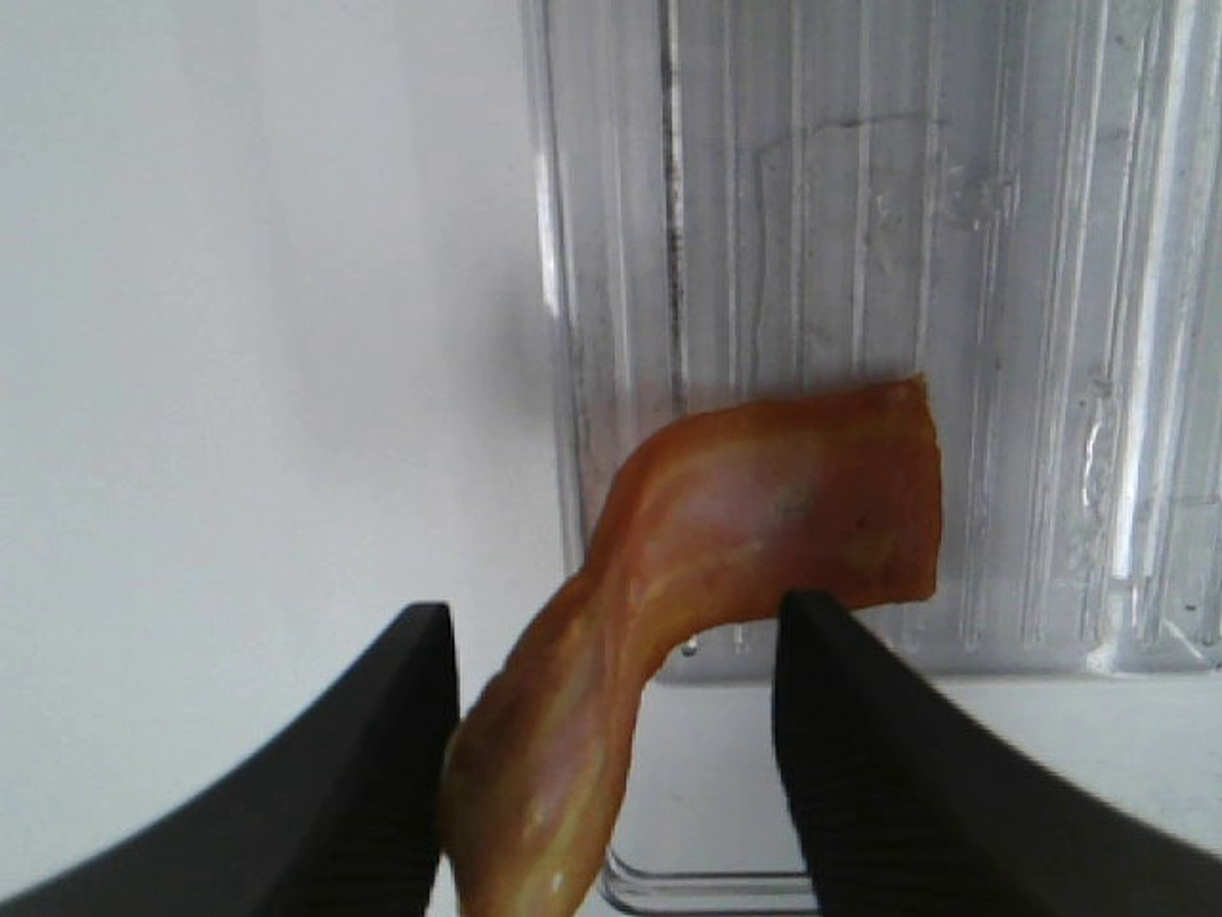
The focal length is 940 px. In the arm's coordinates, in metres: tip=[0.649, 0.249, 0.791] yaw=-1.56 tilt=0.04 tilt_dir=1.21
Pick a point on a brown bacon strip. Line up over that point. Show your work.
Brown bacon strip: at (764, 518)
Where the gripper would land: (607, 637)
Error right in the image ≈ 0.029 m
Error up in the image ≈ -0.005 m (measured in the arm's xy plane; from this camera angle, the point appears above the landing spot)
Image right, in the arm's axes = (cos(yaw), sin(yaw)) = (cos(-1.56), sin(-1.56)) = (0.011, -1.000)
Image up, in the arm's axes = (-sin(yaw), cos(yaw)) = (1.000, 0.011)
Move = error right × image right + error up × image up = 0.029 × (0.011, -1.000) + (-0.005) × (1.000, 0.011) = (-0.005, -0.029) m
Target = tip + move = (0.649, 0.249) + (-0.005, -0.029) = (0.644, 0.220) m
Distance to move = √((-0.005)² + (-0.029)²) = 0.029 m
Lined up to begin with (within 0.02 m)? 0.029 ≥ 0.02, so no
